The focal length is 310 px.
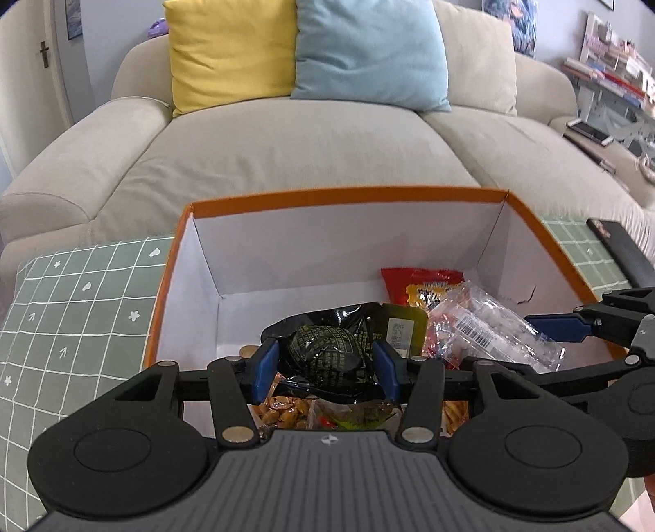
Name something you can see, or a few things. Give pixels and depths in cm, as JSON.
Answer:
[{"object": "dark green bag", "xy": [328, 356], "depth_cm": 13.5}, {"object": "green tabletop", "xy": [74, 307], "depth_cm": 27.5}, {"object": "open orange box", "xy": [348, 194], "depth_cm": 23.7}]

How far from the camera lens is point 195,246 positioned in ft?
0.746

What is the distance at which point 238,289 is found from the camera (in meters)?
0.295

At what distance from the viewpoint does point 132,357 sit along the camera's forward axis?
0.800 ft

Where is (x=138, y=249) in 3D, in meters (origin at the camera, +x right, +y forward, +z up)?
(-0.251, 0.345, 0.032)

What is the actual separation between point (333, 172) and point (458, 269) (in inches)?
10.07

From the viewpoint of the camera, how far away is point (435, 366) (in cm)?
9.4

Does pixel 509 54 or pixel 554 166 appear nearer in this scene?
pixel 554 166

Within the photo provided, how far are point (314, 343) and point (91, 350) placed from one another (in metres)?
0.269

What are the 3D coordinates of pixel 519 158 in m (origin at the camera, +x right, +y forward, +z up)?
(0.440, 0.572, 0.266)

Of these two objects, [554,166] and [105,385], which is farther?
[554,166]

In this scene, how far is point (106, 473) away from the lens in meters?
0.038

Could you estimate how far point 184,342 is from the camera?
179 mm

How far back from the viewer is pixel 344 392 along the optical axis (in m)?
0.134

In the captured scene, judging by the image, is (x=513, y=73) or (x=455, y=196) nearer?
(x=455, y=196)

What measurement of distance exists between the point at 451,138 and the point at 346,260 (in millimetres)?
532

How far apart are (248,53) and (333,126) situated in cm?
39.3

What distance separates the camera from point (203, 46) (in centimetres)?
63.0
